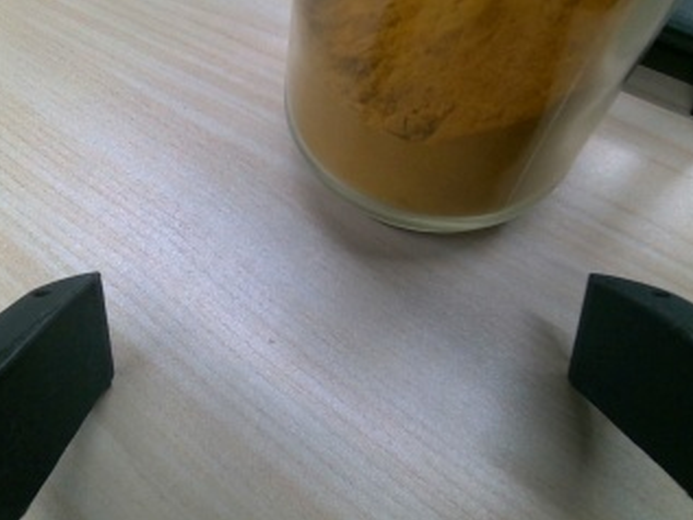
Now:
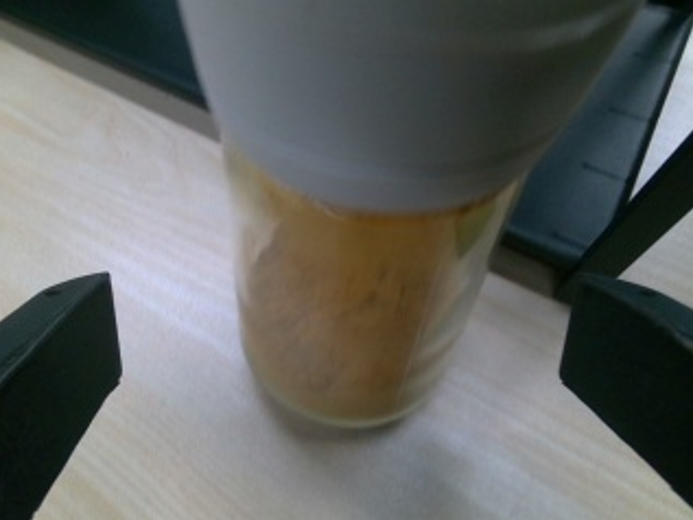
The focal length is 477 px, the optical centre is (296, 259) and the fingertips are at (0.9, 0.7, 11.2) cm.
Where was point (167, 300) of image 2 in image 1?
[184, 95]
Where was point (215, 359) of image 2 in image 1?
[248, 161]
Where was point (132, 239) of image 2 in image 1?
[140, 29]
